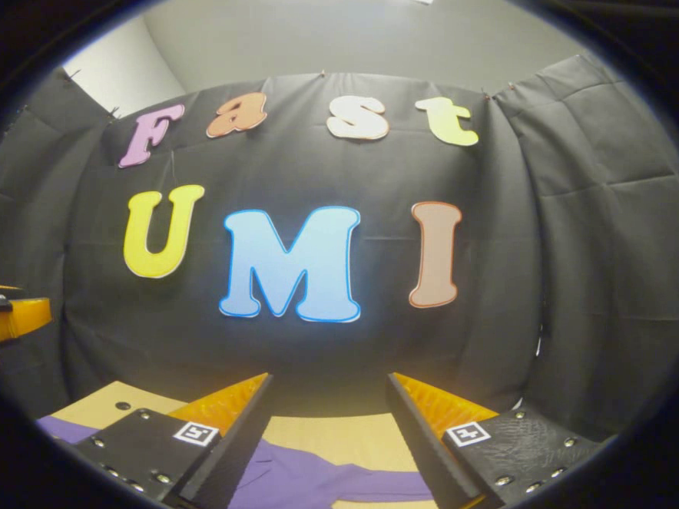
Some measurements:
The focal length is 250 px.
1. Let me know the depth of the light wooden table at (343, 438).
469 mm
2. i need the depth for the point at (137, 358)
532 mm
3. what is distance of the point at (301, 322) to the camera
598 mm
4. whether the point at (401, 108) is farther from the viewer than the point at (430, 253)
yep
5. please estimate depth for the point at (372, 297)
631 mm
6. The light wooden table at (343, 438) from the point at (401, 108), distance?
1253 mm
